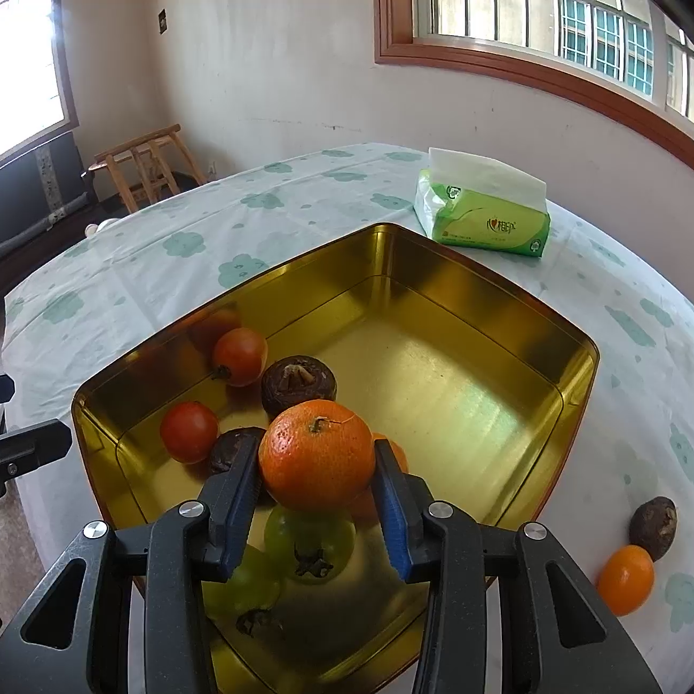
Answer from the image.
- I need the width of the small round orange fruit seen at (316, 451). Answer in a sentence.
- The true width of the small round orange fruit seen at (316, 451) is 0.038 m.
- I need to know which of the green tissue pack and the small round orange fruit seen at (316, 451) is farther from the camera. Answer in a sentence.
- Ranking the green tissue pack and the small round orange fruit seen at (316, 451) by depth, the farther comes out as the green tissue pack.
